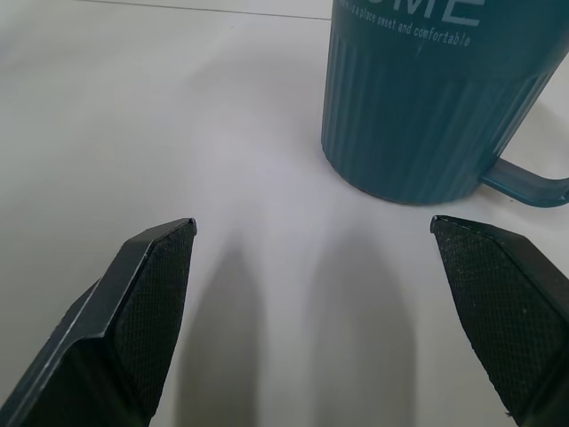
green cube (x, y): Green cube not visible
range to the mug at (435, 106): 9.8 cm
